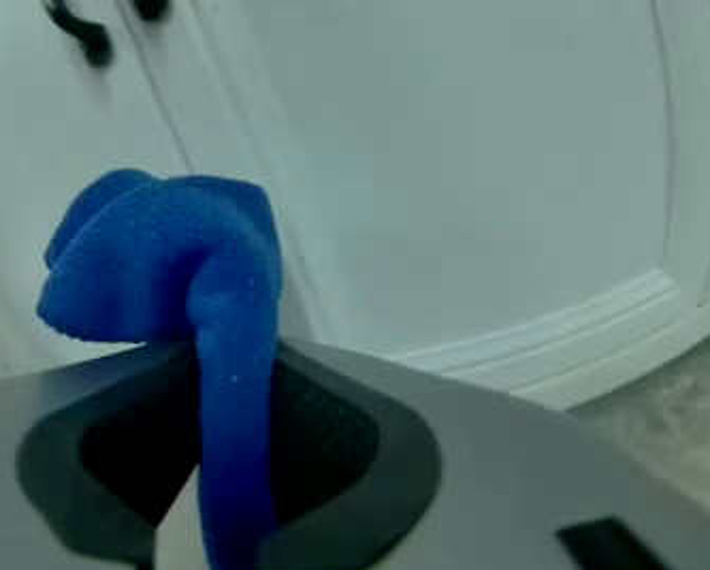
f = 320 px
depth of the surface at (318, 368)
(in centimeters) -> Approximately 8.9 cm
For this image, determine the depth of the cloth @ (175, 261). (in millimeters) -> Approximately 77 mm
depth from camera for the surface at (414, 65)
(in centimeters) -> Approximately 11.3 cm
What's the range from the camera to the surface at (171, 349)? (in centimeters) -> Approximately 8.2 cm
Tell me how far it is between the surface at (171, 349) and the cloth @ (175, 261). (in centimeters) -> Approximately 2.5 cm
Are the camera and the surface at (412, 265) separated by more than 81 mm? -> Yep
